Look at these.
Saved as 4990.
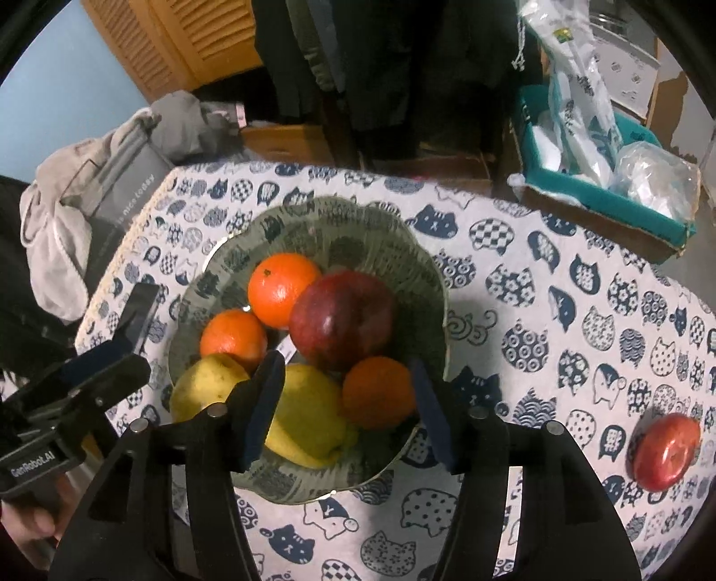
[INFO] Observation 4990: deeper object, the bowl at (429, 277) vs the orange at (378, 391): The bowl.
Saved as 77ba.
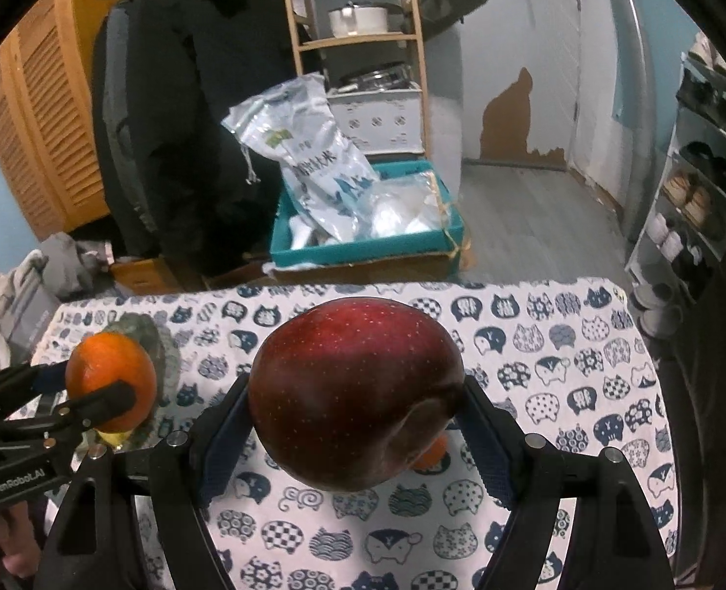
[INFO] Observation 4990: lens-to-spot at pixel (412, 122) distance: 52.5 cm.
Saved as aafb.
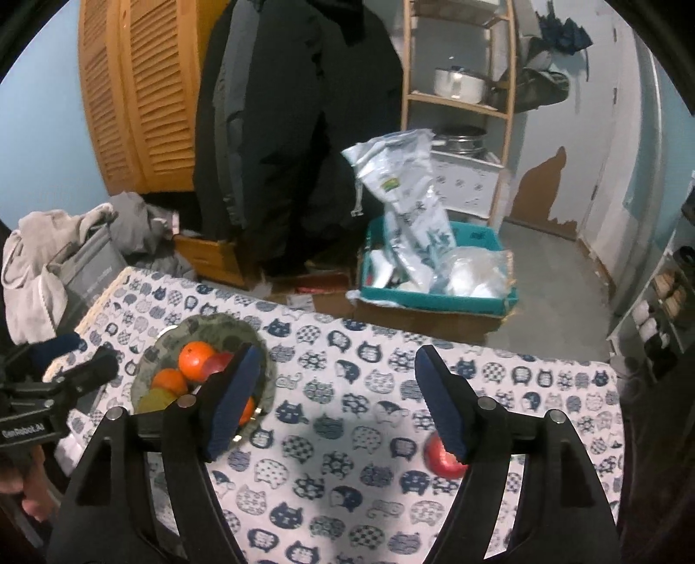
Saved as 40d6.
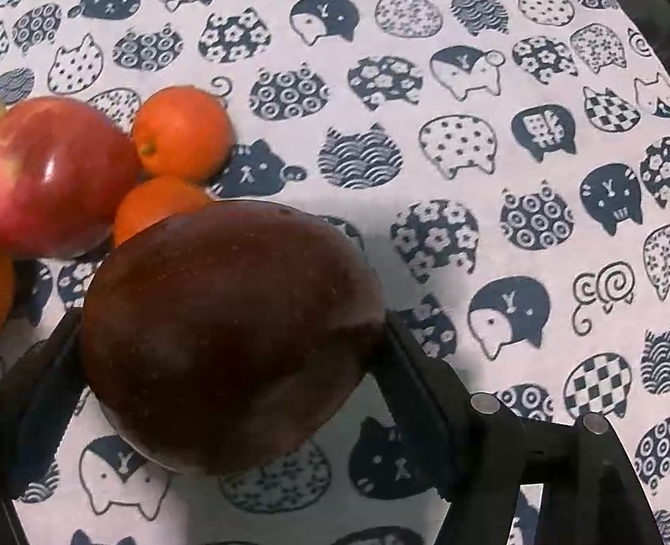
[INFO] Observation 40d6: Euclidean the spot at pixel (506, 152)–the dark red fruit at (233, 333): 17.6 cm.
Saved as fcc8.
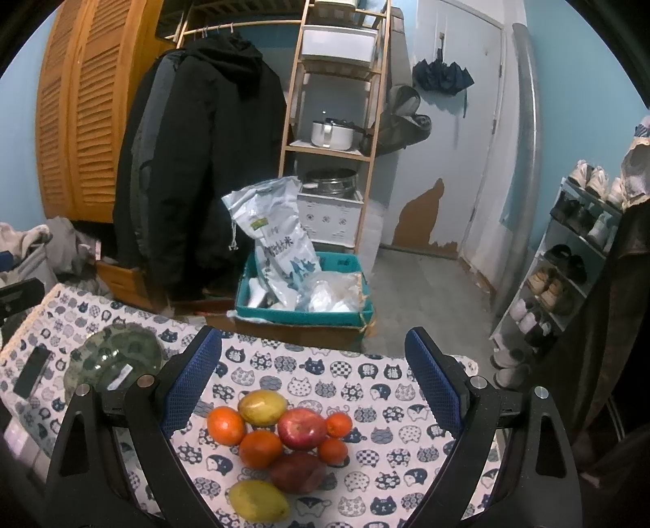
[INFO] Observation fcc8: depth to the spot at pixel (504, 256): 132.1 cm.
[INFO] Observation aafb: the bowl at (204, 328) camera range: 44.4 cm.
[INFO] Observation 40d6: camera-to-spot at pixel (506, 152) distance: 20.1 cm.
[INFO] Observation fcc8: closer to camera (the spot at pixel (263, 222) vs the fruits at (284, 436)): The fruits at (284, 436).
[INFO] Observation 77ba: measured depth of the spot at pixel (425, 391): 8.8 cm.
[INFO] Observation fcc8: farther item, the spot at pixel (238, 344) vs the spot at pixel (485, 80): The spot at pixel (485, 80).
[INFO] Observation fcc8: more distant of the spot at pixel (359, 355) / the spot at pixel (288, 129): The spot at pixel (288, 129).
